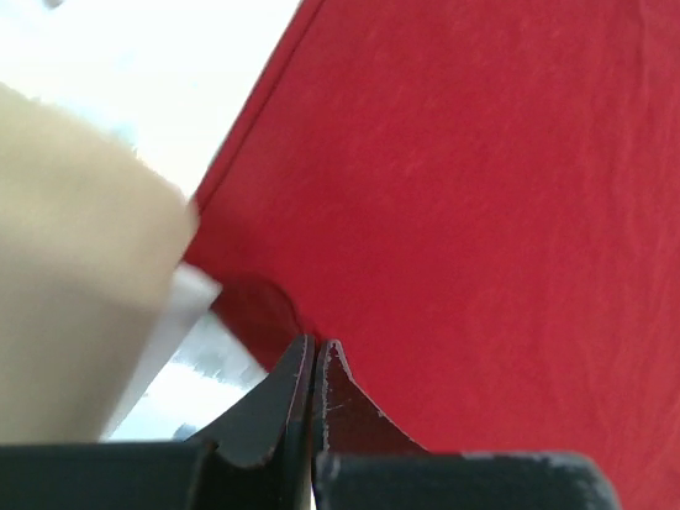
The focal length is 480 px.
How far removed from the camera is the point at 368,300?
0.239 metres

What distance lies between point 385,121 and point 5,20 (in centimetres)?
14.8

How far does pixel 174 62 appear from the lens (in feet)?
0.583

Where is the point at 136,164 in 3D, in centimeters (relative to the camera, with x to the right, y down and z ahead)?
(-6.8, -3.0, 16.1)

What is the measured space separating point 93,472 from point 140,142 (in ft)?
0.540

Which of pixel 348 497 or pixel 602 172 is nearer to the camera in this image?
pixel 348 497

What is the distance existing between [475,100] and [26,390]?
0.238 metres

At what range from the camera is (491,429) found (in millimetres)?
309

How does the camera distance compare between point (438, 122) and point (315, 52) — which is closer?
point (315, 52)

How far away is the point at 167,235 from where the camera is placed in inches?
6.67

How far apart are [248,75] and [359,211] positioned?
77 millimetres

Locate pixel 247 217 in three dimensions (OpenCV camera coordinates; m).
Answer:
(-0.038, -0.015, 0.201)

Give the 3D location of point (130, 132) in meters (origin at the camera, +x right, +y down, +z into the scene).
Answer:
(-0.076, -0.044, 0.174)

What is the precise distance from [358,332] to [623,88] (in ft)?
0.807

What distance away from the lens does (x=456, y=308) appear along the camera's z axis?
0.895 ft

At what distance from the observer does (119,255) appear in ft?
0.535

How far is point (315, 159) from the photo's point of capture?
21.2cm

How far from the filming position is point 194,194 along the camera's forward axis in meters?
0.189

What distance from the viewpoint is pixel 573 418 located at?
0.358 m

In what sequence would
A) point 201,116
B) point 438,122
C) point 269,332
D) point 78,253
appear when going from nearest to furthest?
point 78,253 < point 201,116 < point 269,332 < point 438,122

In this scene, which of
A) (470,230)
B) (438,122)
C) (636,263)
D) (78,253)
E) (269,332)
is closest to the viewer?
(78,253)

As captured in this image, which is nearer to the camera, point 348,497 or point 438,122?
point 348,497

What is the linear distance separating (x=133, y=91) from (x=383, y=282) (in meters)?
0.138
